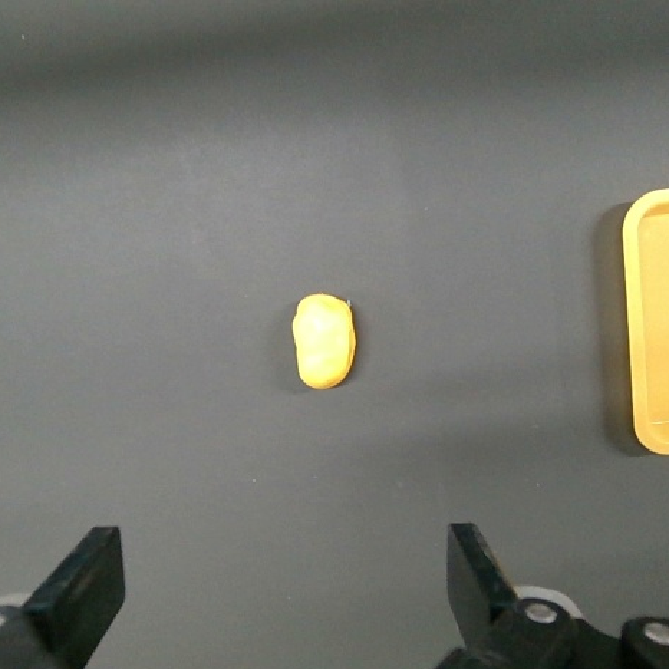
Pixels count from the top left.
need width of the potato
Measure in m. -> 0.062 meters.
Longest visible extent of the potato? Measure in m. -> 0.095 meters.
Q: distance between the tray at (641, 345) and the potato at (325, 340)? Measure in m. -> 0.313 meters.
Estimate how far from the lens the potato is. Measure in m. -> 0.535 meters.
